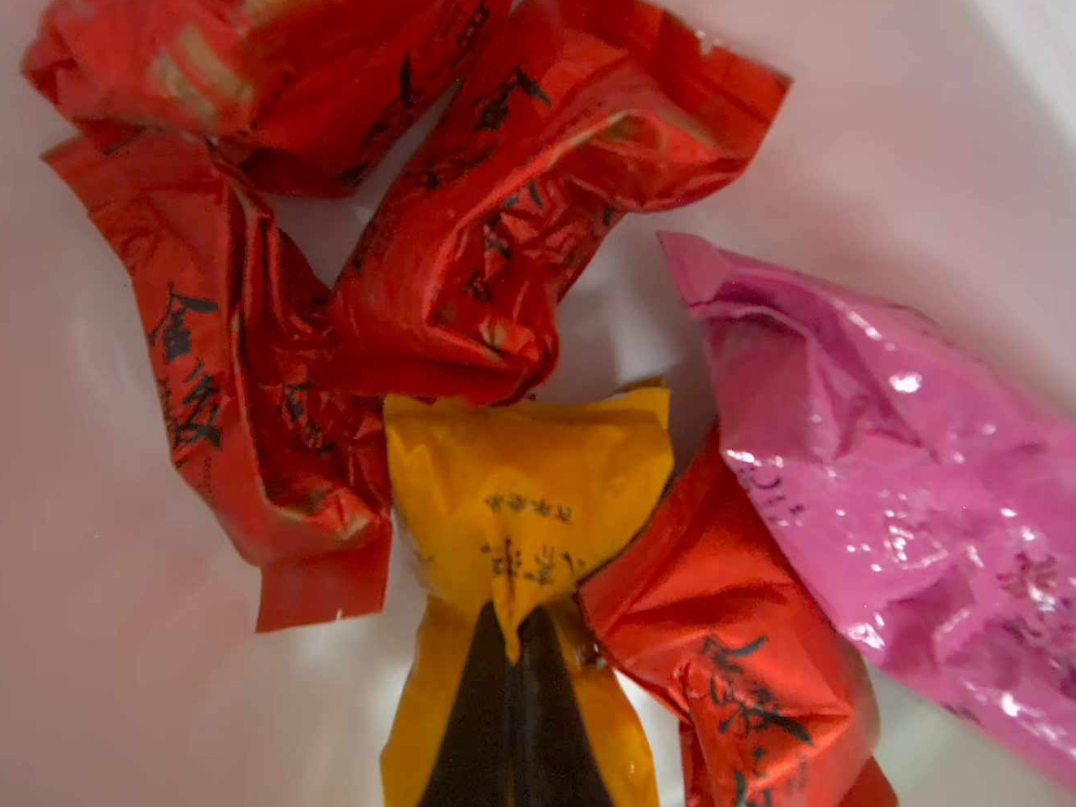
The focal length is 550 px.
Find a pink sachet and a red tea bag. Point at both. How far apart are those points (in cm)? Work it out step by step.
Pink sachet: pixel (1011, 571), depth: about 10.7 cm
Red tea bag: pixel (273, 442), depth: about 10.1 cm
Difference across the image: about 14.5 cm
Depth difference = 10.7 - 10.1 = 0.6 cm
Total distance = sqrt(difference across the image^2 + depth difference^2) = sqrt(14.5^2 + 0.6^2) = 14.5 cm
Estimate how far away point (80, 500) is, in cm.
13.0
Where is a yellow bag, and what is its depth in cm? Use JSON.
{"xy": [529, 486], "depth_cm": 9.0}
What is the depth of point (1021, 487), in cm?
10.5
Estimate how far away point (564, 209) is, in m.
0.10
